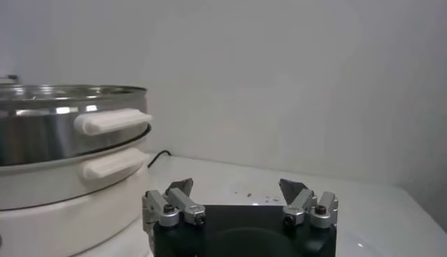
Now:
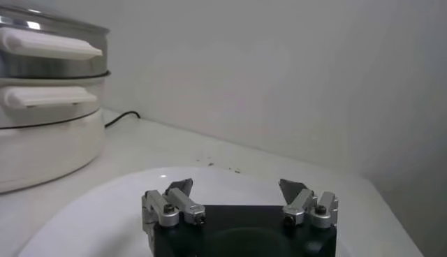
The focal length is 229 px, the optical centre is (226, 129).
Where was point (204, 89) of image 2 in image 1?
[228, 122]
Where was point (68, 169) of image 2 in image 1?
[128, 220]
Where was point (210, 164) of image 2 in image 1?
[248, 195]
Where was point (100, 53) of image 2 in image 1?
[150, 118]
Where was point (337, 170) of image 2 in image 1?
[369, 183]
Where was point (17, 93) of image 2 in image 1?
[93, 167]
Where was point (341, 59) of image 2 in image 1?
[355, 79]
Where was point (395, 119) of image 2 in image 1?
[419, 128]
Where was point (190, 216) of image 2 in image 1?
on the gripper
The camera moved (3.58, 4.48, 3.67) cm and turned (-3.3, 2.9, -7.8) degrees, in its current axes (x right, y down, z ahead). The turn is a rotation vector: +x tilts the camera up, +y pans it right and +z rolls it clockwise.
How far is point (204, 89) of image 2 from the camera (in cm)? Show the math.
In image 1: (228, 122)
Lens distortion: small
Without the rotation = (228, 122) rotated by (3.3, -2.9, 7.8) degrees = (218, 108)
Disparity in y = 108 - 89 = 19 px
Pixels from centre = 108 - 129 = -21 px
Depth = (focal length * move down - pixels from centre * move ahead) / disparity = (229 * 4.48 - (-21) * 3.67) / 19 = (1025.92 - (-77.07)) / 19 = 1102.99 / 19 = 58.1 cm
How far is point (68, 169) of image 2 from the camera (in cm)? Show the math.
In image 1: (128, 220)
Lens distortion: small
Without the rotation = (128, 220) rotated by (3.3, -2.9, 7.8) degrees = (105, 192)
Disparity in x = 105 - 68 = 37 px
Pixels from centre = 105 - 226 = -121 px
Depth = (focal length * move right - pixels from centre * move ahead) / disparity = (229 * 3.58 - (-121) * 3.67) / 37 = (819.82 - (-444.07)) / 37 = 1263.89 / 37 = 34.2 cm
